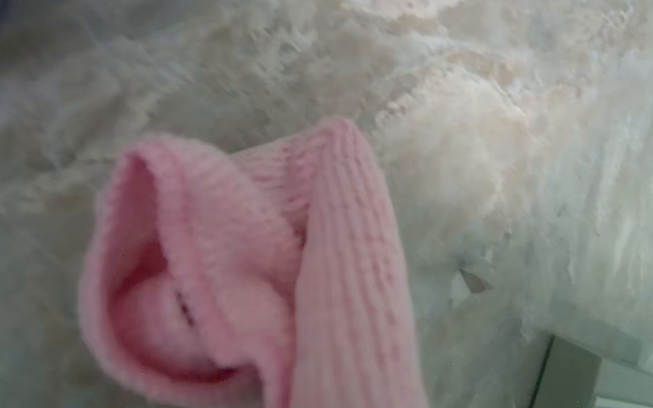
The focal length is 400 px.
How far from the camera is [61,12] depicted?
0.223ft

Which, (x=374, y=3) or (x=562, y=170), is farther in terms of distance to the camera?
(x=562, y=170)

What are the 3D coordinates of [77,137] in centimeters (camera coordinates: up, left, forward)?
(1.2, 4.7, 7.4)

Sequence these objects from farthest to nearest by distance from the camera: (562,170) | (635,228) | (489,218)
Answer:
(635,228) → (562,170) → (489,218)

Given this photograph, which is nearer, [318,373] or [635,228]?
[318,373]

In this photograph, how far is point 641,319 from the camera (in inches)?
10.57

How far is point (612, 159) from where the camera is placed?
0.20 meters

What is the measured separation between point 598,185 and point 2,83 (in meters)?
0.23

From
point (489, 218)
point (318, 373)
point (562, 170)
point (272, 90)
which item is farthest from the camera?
point (562, 170)

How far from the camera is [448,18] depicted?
0.397ft

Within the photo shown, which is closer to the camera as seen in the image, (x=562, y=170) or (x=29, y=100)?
(x=29, y=100)

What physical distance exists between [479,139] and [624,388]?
0.520 ft

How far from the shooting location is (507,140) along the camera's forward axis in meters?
0.15

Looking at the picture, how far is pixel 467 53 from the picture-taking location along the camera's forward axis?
0.423 ft

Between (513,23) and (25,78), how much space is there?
0.14 meters

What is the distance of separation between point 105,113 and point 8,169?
0.058 ft

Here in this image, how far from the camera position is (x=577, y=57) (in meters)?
0.17

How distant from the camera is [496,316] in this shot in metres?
0.17

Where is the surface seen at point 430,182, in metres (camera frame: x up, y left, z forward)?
(0.007, -0.034, 0.130)

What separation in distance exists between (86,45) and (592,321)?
254 millimetres

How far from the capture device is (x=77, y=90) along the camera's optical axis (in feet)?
0.24

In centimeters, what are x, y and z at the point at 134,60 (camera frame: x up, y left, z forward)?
(2.6, 3.7, 7.6)

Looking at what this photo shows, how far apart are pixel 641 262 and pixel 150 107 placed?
11.41 inches
